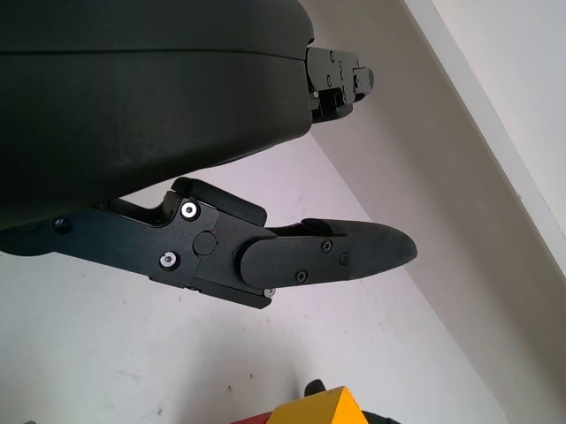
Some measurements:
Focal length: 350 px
How far does the camera sit from the point at (85,346)?
A) 18.3 centimetres B) 39.5 centimetres
Answer: A)
What's the distance to the point at (287,359) from the camera position?
A) 29.6 centimetres B) 7.0 centimetres C) 11.4 centimetres D) 18.3 centimetres
Answer: A)
What distance separates the point at (439,44) from the camera?
A) 18.8 centimetres B) 52.4 centimetres C) 31.4 centimetres
Answer: B)
Say the depth of the point at (477,223).
A) 26.7 centimetres B) 40.4 centimetres C) 17.7 centimetres D) 60.9 centimetres
Answer: D)
Which of the point at (364,200) or the point at (370,300) is the shorter distance from the camera?
A) the point at (364,200) B) the point at (370,300)
Answer: B)
Say the depth of the point at (385,384).
A) 19.6 centimetres B) 39.2 centimetres
Answer: B)
How much distance lies between the point at (364,200) and the point at (287,359), point to point?
A) 21.5 centimetres B) 39.2 centimetres C) 71.4 centimetres D) 11.8 centimetres
Answer: B)
